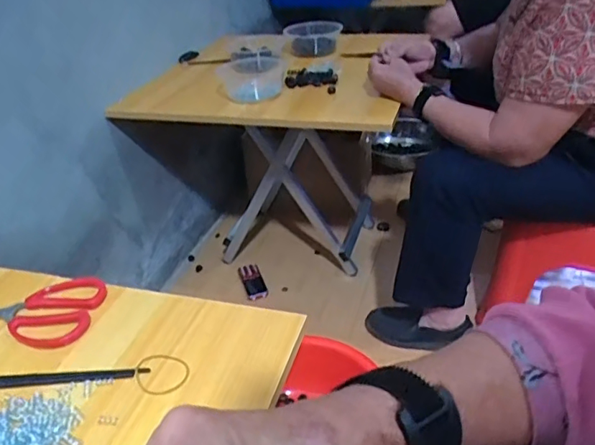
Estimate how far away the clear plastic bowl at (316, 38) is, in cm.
133.7
